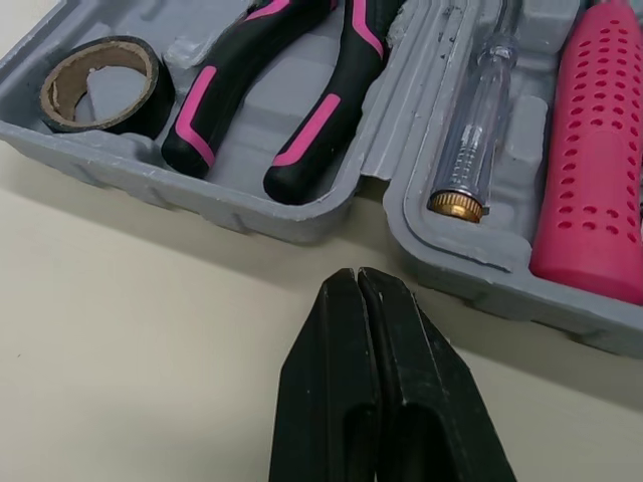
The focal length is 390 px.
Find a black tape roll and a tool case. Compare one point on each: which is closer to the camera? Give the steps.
Black tape roll: at (146, 115), depth: about 11.9 cm
Tool case: at (476, 263), depth: about 8.3 cm
Comparison: 8.3 < 11.9
Answer: tool case
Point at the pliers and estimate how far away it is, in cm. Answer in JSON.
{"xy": [271, 24], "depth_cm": 12.8}
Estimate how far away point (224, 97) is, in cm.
11.7
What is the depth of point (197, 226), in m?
0.113
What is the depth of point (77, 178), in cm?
11.9
